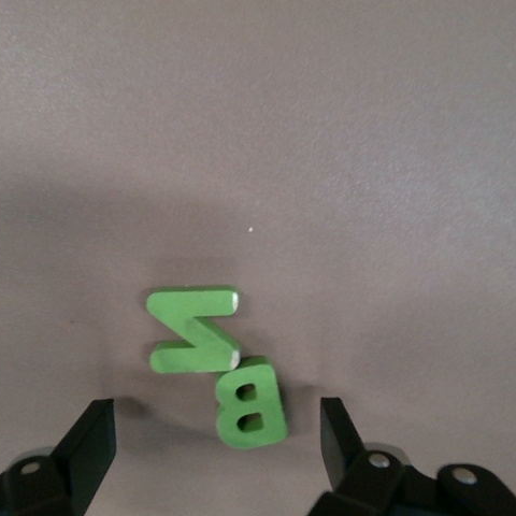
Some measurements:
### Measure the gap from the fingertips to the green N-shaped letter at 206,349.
3.1 cm

